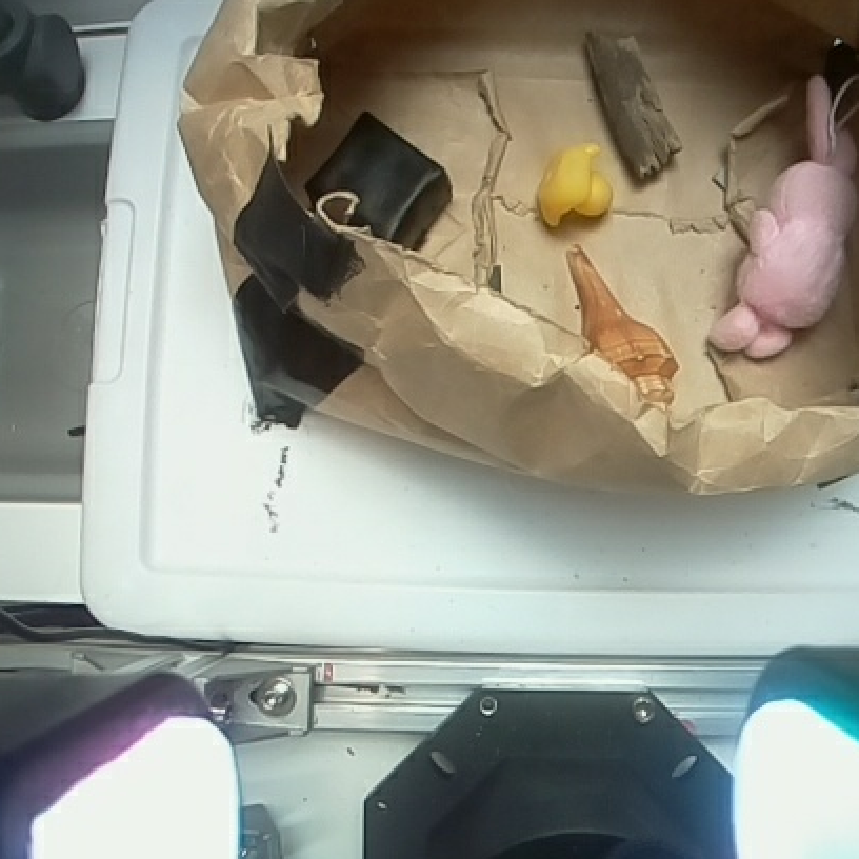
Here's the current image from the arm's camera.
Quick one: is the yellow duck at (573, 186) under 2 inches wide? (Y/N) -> Y.
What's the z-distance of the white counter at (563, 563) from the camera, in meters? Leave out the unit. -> 0.286
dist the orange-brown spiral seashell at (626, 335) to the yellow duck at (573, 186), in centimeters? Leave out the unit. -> 6.6
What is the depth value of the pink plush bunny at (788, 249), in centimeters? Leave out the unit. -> 25.8
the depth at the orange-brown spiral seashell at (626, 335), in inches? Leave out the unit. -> 10.8
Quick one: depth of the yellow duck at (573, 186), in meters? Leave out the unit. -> 0.281
